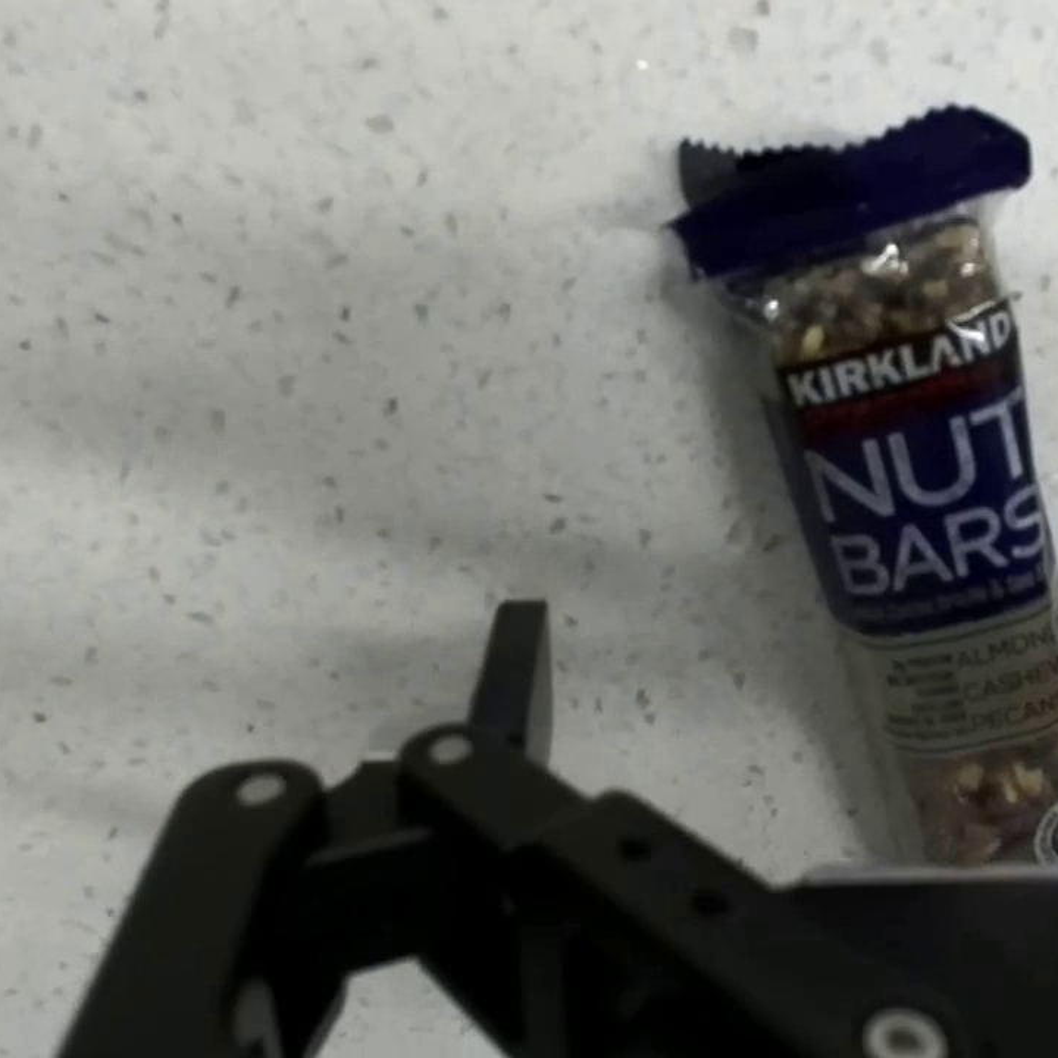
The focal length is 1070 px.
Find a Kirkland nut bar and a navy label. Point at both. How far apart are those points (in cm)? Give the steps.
Kirkland nut bar: pixel (833, 237), depth ≈ 13.8 cm
Navy label: pixel (898, 413), depth ≈ 14.3 cm
Gap in the image plane ≈ 2.4 cm
Depth gap = 14.3 - 13.8 = 0.5 cm
Total distance = √(gap in the image plane² + depth gap²) = √(2.4² + 0.5²) = 2.5 cm
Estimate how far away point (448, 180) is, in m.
0.150
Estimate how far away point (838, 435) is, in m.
0.147
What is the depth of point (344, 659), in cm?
18.5
